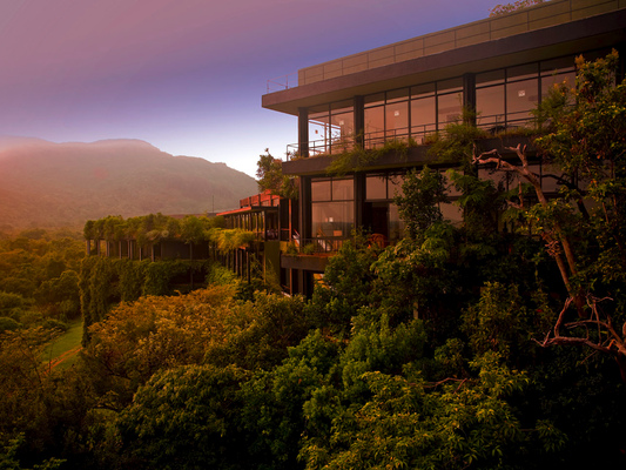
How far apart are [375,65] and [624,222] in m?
17.6

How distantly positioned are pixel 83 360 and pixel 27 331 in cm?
384

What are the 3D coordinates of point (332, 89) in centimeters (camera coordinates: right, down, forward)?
(119, -874, 2414)

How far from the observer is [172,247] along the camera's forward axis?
39.8 metres

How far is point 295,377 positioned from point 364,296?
213 inches

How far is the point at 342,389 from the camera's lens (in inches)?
521

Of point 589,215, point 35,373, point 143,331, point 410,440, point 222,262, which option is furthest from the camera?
point 222,262

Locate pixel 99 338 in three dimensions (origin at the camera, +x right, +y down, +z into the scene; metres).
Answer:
(-12.19, 5.92, 22.53)

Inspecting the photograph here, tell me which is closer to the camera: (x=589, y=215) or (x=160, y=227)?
(x=589, y=215)

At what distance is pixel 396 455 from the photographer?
843 cm

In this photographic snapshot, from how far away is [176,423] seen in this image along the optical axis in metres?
11.8

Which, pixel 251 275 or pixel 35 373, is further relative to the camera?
pixel 251 275

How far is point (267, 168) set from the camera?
50.0 meters

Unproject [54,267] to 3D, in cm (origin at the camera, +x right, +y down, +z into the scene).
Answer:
(-4345, 543, 6629)

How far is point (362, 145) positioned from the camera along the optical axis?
23.2m

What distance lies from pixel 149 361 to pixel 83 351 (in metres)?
6.61

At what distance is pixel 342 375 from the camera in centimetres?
1279

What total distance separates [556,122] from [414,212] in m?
5.83

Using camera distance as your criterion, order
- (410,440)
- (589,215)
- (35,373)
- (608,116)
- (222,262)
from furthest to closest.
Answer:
1. (222,262)
2. (35,373)
3. (589,215)
4. (608,116)
5. (410,440)

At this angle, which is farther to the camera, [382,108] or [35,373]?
[382,108]

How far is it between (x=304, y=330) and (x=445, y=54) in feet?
50.5

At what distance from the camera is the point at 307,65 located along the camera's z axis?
27.7 meters

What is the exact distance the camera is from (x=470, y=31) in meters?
22.1
